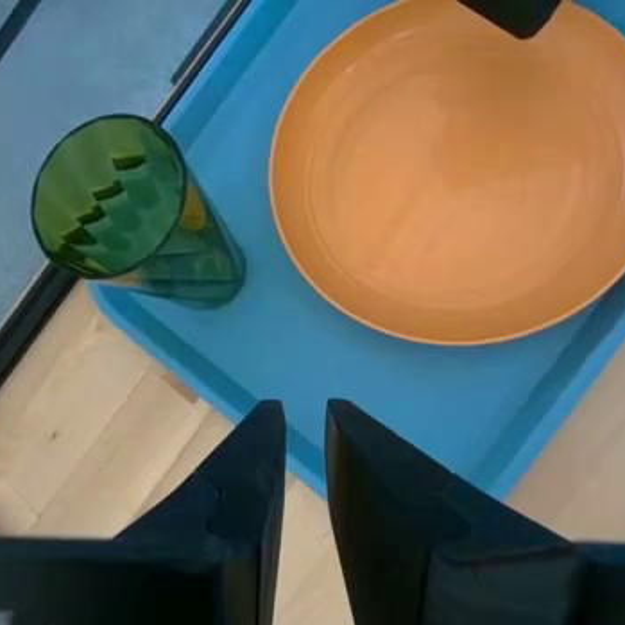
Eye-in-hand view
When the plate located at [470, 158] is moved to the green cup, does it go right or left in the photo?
left
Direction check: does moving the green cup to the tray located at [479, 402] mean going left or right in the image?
right
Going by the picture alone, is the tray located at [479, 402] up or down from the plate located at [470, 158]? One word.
down
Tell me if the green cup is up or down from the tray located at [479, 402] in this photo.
up
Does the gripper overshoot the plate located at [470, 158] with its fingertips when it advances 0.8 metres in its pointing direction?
yes
